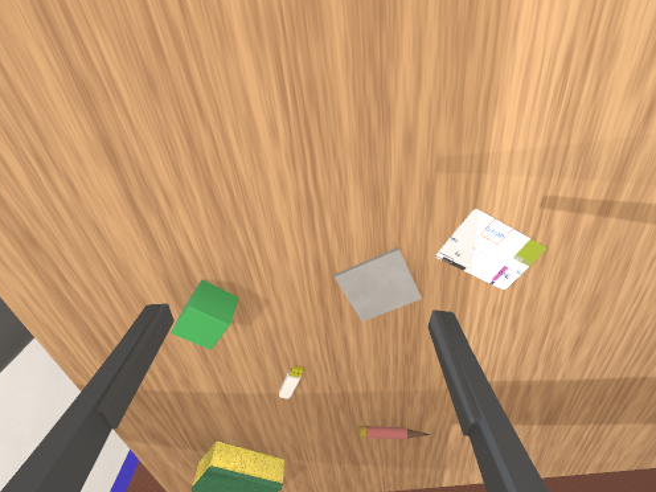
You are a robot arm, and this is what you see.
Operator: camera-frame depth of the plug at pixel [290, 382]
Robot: 36.2 cm
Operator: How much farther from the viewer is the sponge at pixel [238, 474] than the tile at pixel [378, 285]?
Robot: 11.7 cm
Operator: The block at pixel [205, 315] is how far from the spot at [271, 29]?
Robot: 21.5 cm
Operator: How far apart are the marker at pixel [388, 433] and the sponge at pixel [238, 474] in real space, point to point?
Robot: 20.2 cm
